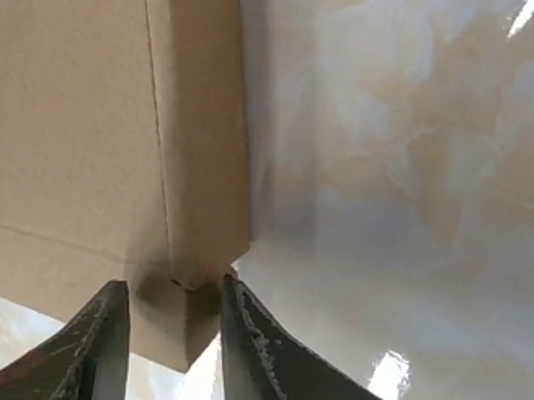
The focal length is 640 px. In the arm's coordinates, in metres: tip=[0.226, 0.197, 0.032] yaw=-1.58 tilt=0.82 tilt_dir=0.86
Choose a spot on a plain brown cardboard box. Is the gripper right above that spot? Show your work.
Plain brown cardboard box: pixel (44, 31)
Where the gripper would land: (174, 294)
Offset right in the image ≈ -0.034 m
Offset up in the image ≈ 0.058 m
Image right, in the arm's axes = (cos(yaw), sin(yaw)) = (cos(-1.58), sin(-1.58)) = (-0.009, -1.000)
Image up, in the arm's axes = (-sin(yaw), cos(yaw)) = (1.000, -0.009)
Move = offset right × image right + offset up × image up = -0.034 × (-0.009, -1.000) + 0.058 × (1.000, -0.009) = (0.058, 0.033) m
Target = tip + move = (0.226, 0.197) + (0.058, 0.033) = (0.284, 0.230) m
Distance to move = √(0.058² + 0.033²) = 0.067 m
Lined up (within 0.02 m)? 0.067 ≥ 0.02, so no
